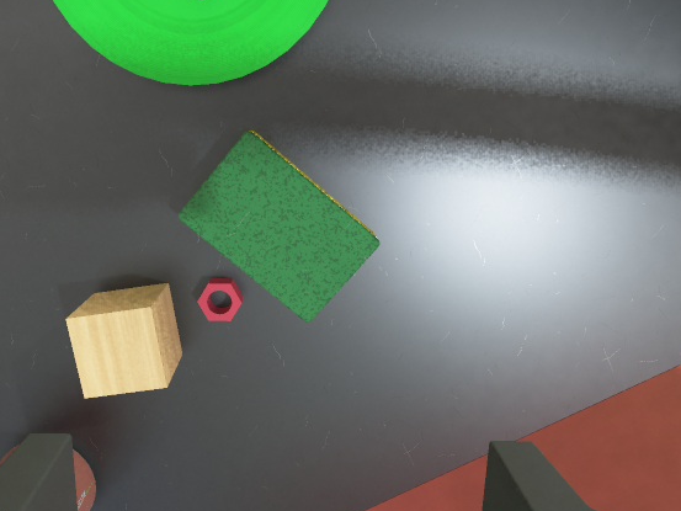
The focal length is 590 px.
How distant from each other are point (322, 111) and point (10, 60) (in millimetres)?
201

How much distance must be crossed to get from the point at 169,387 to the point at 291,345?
3.63 inches

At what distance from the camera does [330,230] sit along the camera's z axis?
0.368m

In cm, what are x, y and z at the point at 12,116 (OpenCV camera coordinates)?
(-21.2, -9.0, 36.2)

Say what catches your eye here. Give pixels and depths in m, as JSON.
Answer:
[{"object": "nut", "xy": [212, 308], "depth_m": 0.394}, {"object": "cube", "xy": [126, 340], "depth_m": 0.348}, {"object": "sponge", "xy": [278, 227], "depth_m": 0.365}]

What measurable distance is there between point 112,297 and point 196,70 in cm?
15.5

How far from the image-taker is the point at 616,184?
1.326ft

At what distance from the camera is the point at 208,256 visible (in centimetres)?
39.3

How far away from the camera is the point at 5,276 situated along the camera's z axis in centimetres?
38.5

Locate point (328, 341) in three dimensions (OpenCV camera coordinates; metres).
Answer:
(-0.009, 0.060, 0.414)

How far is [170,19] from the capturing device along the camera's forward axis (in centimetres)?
35.2

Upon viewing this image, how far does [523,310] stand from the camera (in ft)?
1.377

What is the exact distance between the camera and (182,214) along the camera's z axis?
358mm

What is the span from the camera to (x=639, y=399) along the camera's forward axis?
0.872m
